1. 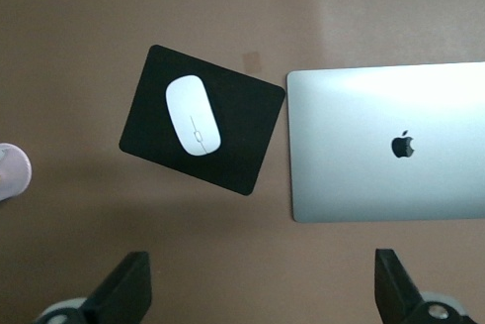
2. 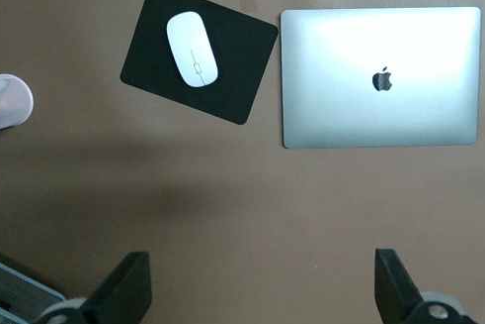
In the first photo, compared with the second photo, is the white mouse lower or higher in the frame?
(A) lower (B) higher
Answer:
A
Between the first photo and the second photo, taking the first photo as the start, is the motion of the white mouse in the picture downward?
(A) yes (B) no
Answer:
B
